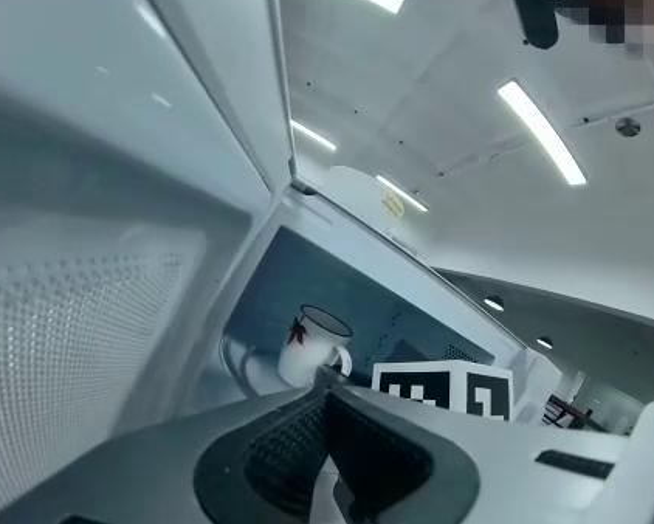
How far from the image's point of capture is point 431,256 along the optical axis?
5033 millimetres

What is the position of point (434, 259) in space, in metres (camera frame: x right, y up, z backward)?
(2.379, 0.066, -4.903)

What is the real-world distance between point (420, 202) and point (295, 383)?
541.6cm

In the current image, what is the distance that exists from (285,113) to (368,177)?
158mm

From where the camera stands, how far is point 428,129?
3460 millimetres

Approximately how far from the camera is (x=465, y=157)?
11.431 ft

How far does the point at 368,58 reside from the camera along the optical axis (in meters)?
2.740

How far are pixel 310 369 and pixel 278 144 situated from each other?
0.264 m

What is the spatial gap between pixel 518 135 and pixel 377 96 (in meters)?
2.242

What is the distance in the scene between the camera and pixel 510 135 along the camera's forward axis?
2.512 m

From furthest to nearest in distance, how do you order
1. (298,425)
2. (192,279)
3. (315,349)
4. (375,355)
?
(375,355), (315,349), (192,279), (298,425)

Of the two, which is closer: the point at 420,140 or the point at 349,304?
the point at 349,304

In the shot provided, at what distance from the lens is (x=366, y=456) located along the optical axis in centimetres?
7.2

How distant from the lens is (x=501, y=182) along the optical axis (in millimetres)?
3305

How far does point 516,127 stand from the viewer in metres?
2.330

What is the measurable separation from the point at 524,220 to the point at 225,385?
15.300 feet

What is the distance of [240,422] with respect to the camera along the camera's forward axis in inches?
2.73

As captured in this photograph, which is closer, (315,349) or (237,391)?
(237,391)

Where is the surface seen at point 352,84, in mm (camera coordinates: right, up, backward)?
(421, 2990, -3422)

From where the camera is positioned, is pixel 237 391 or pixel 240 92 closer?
pixel 240 92

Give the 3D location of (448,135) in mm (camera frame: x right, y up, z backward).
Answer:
(1951, 2063, -3303)

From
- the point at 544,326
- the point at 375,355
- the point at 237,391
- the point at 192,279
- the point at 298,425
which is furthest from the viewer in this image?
the point at 544,326

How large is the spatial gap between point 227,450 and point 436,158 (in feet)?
16.115
